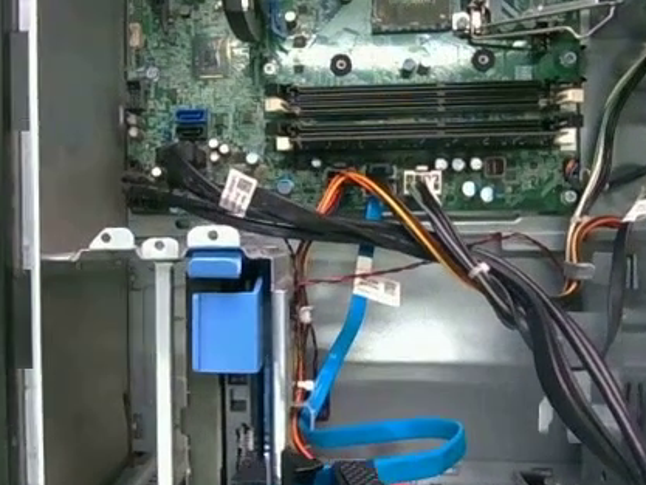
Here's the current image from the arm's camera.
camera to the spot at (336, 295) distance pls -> about 35.7cm
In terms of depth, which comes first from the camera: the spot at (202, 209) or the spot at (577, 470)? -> the spot at (202, 209)
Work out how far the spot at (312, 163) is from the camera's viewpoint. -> about 33.8cm
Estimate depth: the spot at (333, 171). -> about 31.9cm
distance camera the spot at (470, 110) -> about 33.3cm
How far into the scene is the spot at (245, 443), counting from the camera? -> about 20.5cm
